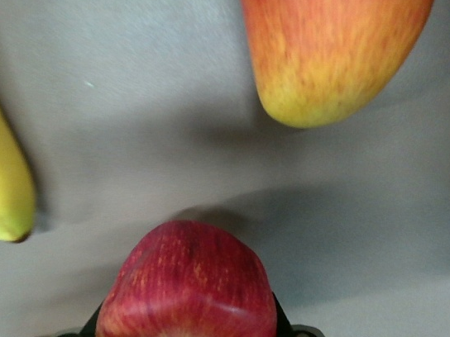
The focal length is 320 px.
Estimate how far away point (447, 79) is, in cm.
13.7
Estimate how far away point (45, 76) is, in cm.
14.3
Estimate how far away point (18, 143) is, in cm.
15.4
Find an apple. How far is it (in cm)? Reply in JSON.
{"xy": [189, 309], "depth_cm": 10.0}
